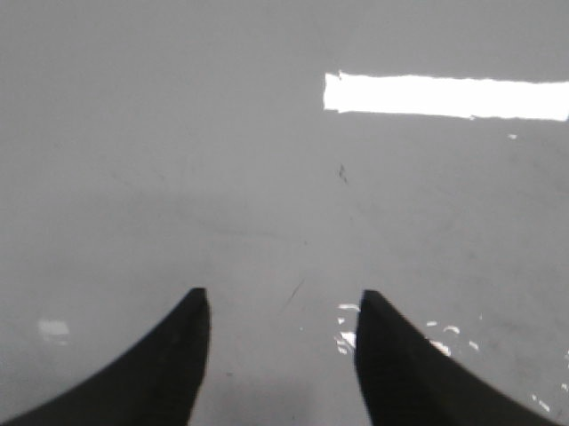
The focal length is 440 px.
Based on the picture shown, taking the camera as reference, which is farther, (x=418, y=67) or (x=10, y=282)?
(x=418, y=67)

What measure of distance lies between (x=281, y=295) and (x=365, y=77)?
106 mm

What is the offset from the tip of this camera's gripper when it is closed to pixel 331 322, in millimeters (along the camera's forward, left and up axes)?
(66, -20, -20)

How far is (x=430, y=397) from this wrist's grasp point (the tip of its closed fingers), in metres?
0.041

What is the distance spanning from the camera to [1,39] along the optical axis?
20.1cm

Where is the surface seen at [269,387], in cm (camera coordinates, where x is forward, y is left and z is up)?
(17.7, 0.6, -7.7)

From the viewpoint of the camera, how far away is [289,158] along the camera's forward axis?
7.70 inches

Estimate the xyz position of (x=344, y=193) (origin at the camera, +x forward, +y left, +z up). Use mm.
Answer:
(193, -26, 1)

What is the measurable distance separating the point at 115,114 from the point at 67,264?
6.8 centimetres

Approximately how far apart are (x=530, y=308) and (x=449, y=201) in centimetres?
5.5

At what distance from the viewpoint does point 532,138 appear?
200 mm

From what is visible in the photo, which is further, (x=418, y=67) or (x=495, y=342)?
(x=418, y=67)

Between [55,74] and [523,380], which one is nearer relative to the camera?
[523,380]

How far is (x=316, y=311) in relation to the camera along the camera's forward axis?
7.22 inches

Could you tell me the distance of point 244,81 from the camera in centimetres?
20.1

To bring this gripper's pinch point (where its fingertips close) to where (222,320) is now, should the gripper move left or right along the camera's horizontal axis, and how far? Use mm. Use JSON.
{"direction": "left", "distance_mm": 25}

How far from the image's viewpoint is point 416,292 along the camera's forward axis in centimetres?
18.6

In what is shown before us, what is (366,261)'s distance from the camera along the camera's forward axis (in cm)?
18.8

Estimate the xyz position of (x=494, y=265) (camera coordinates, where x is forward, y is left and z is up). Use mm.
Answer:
(189, -90, -30)

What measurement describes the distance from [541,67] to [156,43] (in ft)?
0.588

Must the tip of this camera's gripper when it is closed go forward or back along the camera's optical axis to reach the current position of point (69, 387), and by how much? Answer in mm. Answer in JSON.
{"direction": "back", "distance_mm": 48}

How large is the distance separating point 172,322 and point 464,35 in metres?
0.184

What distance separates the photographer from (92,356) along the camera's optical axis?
79 millimetres

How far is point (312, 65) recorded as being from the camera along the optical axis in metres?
0.204

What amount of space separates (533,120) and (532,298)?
80 millimetres
